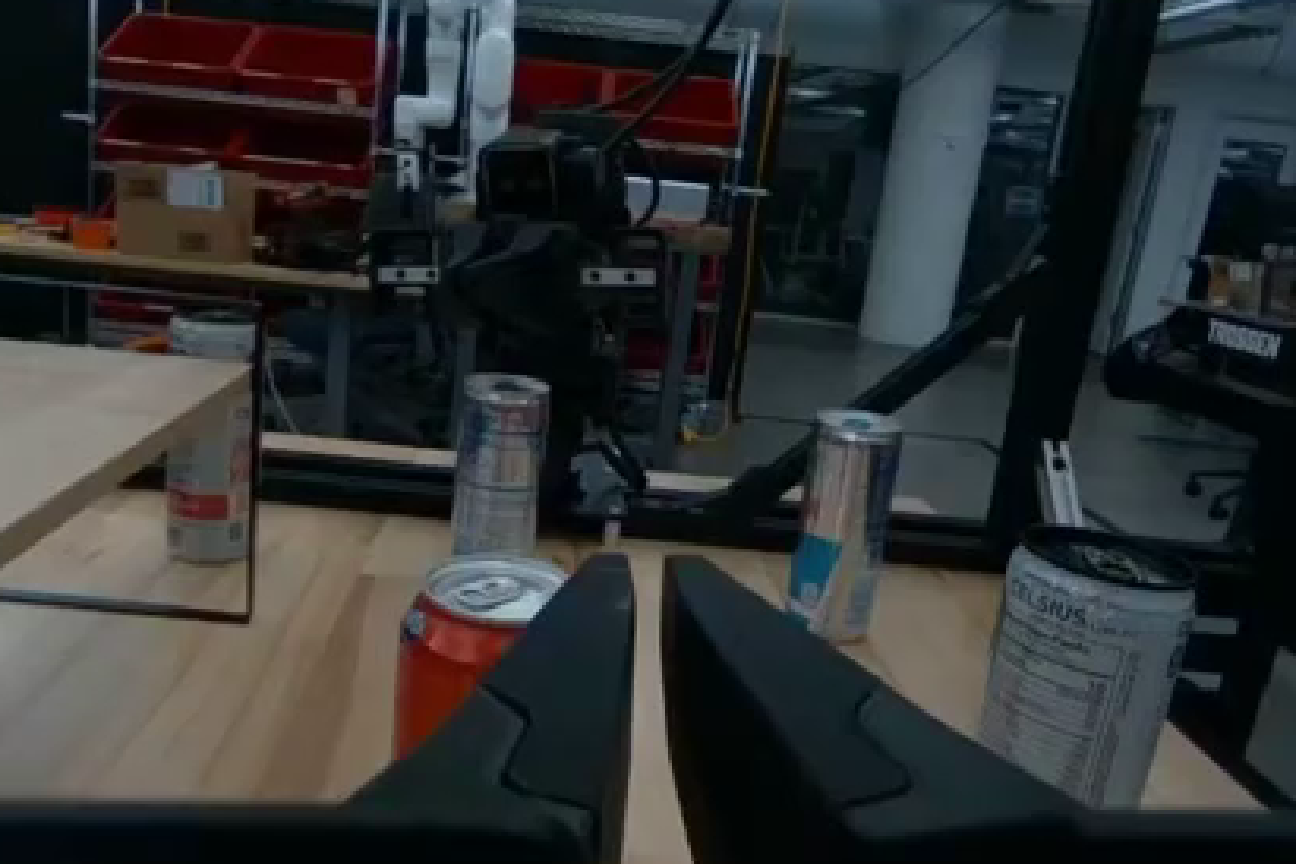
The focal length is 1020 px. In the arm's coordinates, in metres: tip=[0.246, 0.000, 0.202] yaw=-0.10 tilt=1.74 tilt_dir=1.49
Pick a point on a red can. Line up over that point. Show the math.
Red can: pixel (484, 591)
Going straight down, the gripper lands: below the picture
Offset right in the picture ≈ -0.027 m
Offset up in the picture ≈ 0.223 m
Picture right, in the arm's axes = (cos(yaw), sin(yaw)) = (cos(-0.10), sin(-0.10)) = (0.995, -0.100)
Picture up, in the arm's axes = (-sin(yaw), cos(yaw)) = (0.100, 0.995)
Move = offset right * picture right + offset up * picture up = -0.027 * (0.995, -0.100) + 0.223 * (0.100, 0.995) = (-0.005, 0.225) m
Goal = tip + move = (0.246, 0.000) + (-0.005, 0.225) = (0.241, 0.225) m
Length of the move = sqrt((-0.005)^2 + 0.225^2) = 0.225 m
Lined up before moving (within 0.02 m)? 0.225 >= 0.02, so no
